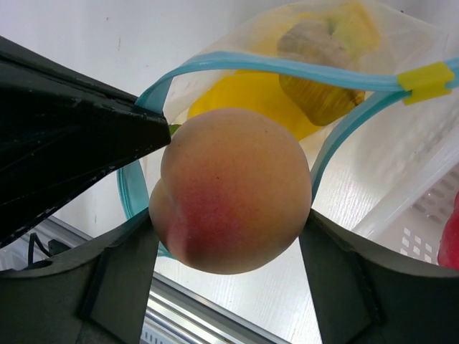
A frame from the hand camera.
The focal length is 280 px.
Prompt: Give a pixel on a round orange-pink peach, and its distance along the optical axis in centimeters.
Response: [233, 189], 10.5 cm

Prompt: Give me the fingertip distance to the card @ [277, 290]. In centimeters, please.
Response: Not in frame.

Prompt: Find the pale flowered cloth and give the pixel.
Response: No pale flowered cloth visible.

